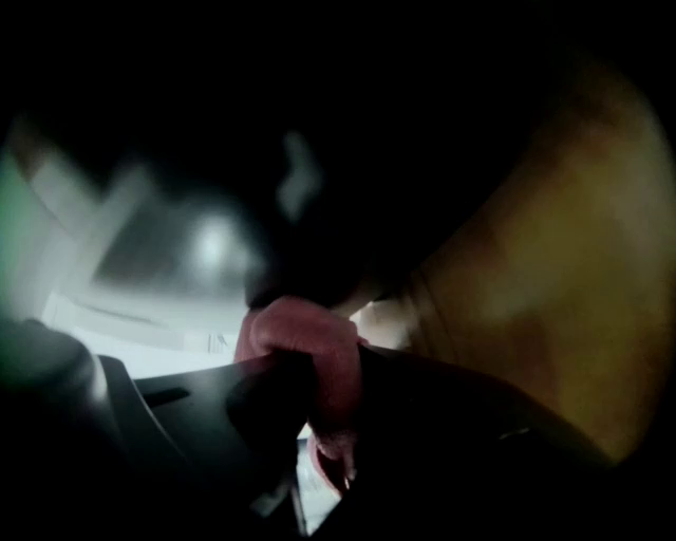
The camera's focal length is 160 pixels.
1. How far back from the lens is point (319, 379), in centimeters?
8.6 centimetres
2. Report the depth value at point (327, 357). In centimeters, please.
8.8 centimetres
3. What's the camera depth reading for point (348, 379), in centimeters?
8.6 centimetres
